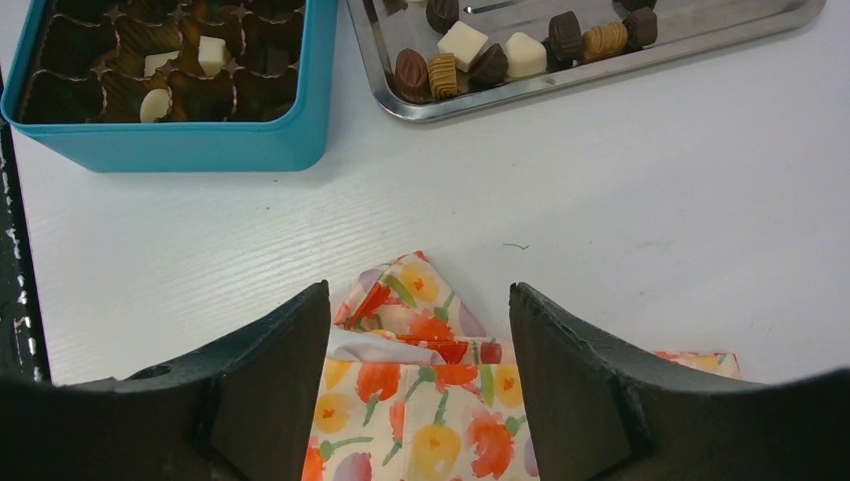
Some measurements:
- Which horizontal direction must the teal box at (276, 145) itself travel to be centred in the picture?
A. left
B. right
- B
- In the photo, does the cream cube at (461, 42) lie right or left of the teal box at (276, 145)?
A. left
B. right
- B
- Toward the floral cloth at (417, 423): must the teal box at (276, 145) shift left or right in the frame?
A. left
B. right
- B
